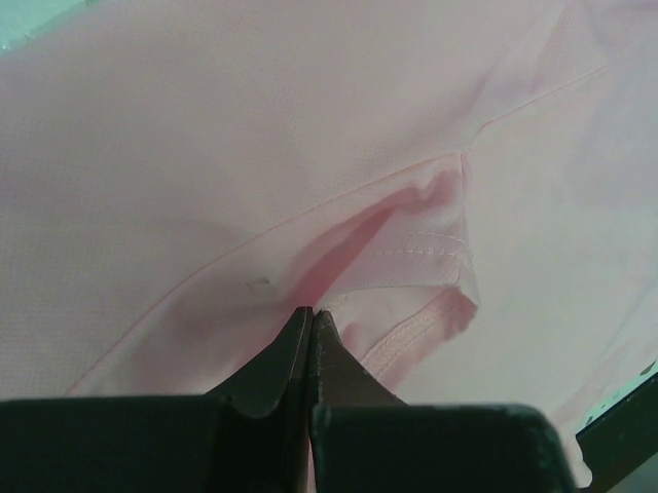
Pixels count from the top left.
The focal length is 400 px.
fingertips to the pink cloth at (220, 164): 6.2 cm
